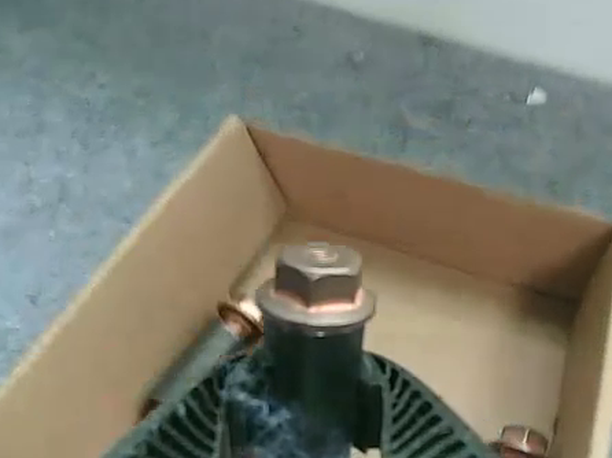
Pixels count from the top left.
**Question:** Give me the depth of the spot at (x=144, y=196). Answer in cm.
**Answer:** About 29.7 centimeters.

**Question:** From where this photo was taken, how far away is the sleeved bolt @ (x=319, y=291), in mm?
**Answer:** About 98 millimeters.

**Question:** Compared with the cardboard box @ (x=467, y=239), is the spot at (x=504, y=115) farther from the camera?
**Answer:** Yes.

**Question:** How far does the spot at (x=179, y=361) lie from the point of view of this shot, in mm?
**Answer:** About 216 millimeters.

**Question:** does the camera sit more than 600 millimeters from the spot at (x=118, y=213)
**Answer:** No.

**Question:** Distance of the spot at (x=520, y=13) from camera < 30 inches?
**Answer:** Yes.

